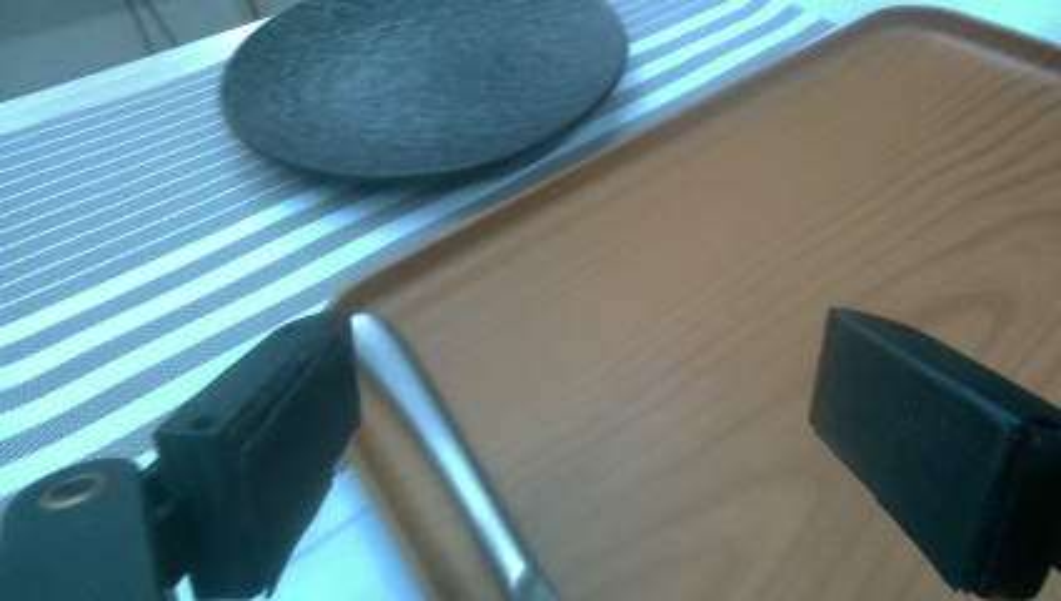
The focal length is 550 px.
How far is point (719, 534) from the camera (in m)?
0.151
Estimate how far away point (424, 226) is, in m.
0.233
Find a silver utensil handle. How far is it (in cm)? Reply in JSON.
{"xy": [389, 364], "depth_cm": 18.5}
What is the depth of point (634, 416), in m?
0.173
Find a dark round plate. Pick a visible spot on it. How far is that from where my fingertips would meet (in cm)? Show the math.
Where the fingertips would meet: at (577, 336), depth ≈ 11.4 cm
Dark round plate: at (381, 88), depth ≈ 27.6 cm
Ahead = object depth - fingertip depth = 27.6 - 11.4 = 16.2 cm
Right of the fingertips ≈ -8.6 cm
Down from the fingertips ≈ -11.6 cm
Total distance = √(ahead² + right² + down²) = √(16.2² + (-8.6)² + (-11.6)²) = 21.7 cm
